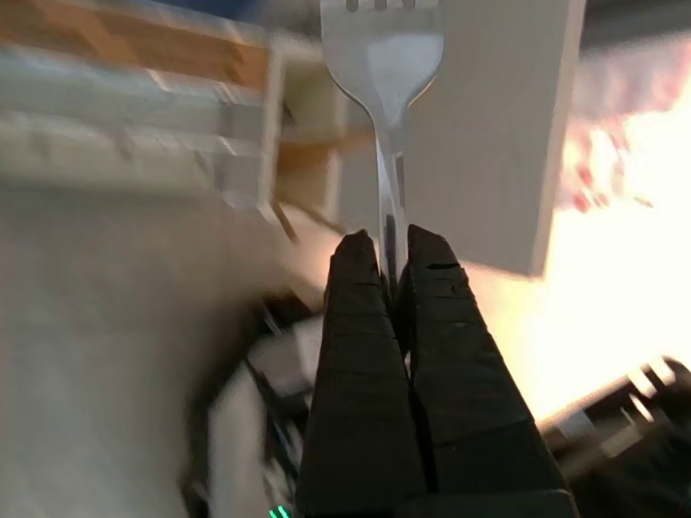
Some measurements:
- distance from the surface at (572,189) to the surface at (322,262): 66.4 centimeters
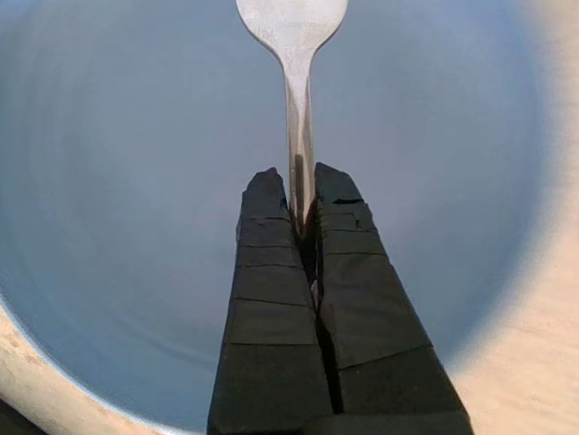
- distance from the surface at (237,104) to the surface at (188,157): 2.6 centimeters
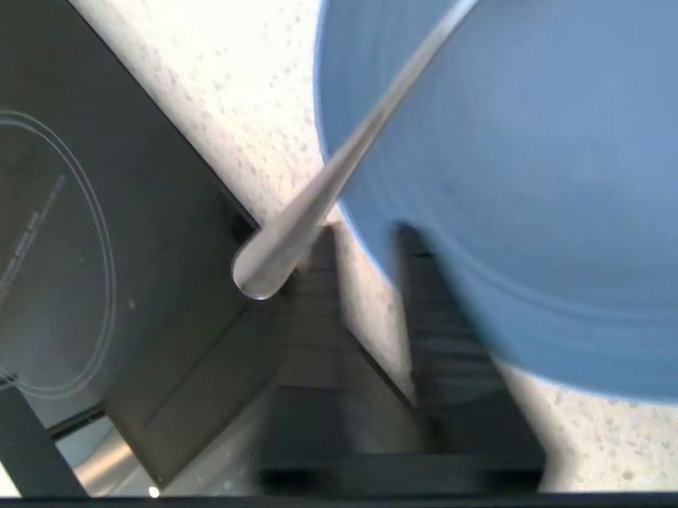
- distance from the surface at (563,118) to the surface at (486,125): 2.3 centimeters
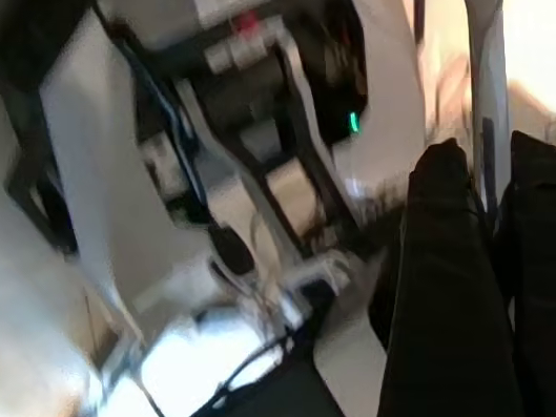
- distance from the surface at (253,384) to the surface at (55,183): 41.9 centimeters
